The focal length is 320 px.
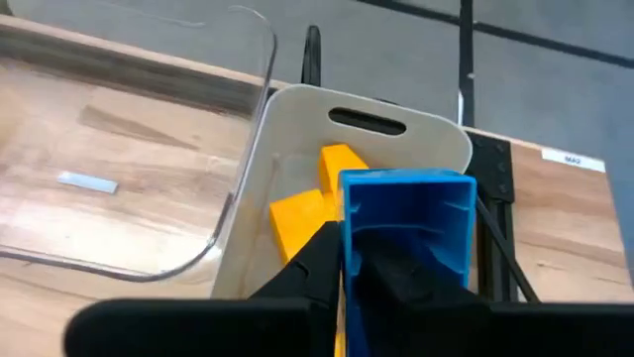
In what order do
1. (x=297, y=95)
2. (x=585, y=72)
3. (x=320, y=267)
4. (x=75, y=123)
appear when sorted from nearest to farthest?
1. (x=320, y=267)
2. (x=297, y=95)
3. (x=75, y=123)
4. (x=585, y=72)

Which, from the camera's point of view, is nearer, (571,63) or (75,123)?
(75,123)

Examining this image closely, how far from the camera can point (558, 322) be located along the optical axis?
35 mm

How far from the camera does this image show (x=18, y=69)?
28.0 cm

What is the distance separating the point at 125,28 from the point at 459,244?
14.31 inches

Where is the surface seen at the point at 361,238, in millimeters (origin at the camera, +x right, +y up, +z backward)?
(12, -17, -92)

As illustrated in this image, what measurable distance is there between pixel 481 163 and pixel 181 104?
0.884 feet

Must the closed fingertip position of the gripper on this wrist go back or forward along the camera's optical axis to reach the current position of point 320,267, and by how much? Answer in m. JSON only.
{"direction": "back", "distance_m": 0.037}

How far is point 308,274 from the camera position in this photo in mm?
69

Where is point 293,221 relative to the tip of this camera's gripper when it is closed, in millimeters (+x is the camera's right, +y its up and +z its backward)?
(-25, -8, -95)

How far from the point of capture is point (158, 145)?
0.27 m

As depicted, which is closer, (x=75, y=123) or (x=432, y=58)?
(x=75, y=123)

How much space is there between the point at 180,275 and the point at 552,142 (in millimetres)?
1703

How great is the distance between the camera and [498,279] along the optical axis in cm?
24.1

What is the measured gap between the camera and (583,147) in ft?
4.81

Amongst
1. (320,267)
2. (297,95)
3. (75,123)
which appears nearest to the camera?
(320,267)

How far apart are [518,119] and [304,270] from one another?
1.72 metres

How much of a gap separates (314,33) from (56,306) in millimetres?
290

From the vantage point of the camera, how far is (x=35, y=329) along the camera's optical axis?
20.7 centimetres

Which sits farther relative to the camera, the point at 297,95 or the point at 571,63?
the point at 571,63

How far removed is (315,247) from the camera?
0.08 meters

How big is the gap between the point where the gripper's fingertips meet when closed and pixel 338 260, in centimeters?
3.1

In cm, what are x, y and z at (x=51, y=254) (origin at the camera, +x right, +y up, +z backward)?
(-18.8, -5.3, -22.6)

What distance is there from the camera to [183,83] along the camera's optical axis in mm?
290

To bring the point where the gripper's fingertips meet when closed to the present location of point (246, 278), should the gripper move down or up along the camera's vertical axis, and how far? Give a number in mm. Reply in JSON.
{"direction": "down", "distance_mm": 53}

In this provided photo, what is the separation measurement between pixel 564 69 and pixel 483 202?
6.215 feet

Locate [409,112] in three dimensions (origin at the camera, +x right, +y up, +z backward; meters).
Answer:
(0.065, 0.047, -0.226)
